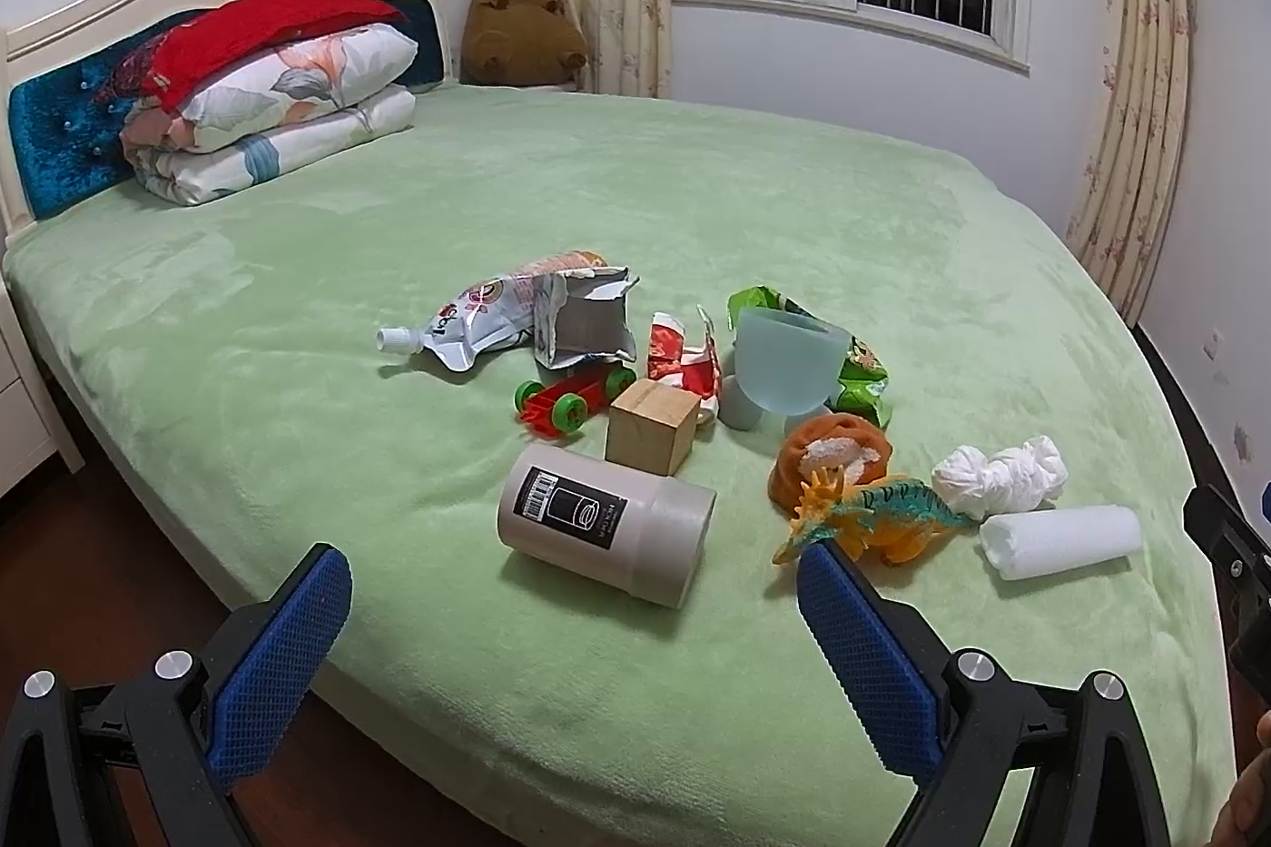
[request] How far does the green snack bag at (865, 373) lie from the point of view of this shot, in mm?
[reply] 278 mm.
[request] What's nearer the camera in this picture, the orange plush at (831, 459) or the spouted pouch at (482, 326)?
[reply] The orange plush.
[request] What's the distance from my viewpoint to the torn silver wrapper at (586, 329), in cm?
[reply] 31.6 cm.
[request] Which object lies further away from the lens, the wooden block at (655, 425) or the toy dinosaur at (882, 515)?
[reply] The wooden block.
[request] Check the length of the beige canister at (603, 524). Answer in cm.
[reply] 8.1 cm.
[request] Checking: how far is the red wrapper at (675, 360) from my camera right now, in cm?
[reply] 32.4 cm.
